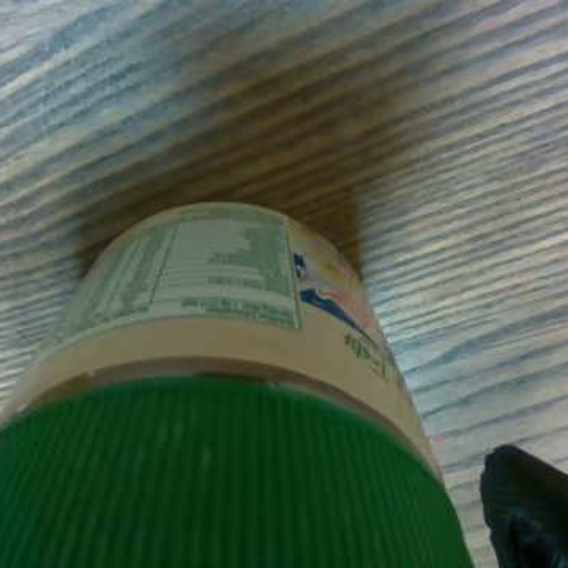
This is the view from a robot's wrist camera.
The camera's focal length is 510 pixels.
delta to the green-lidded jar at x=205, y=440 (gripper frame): Left 0.3 cm, up 3.5 cm, back 3.2 cm
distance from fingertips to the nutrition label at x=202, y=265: 4.0 cm
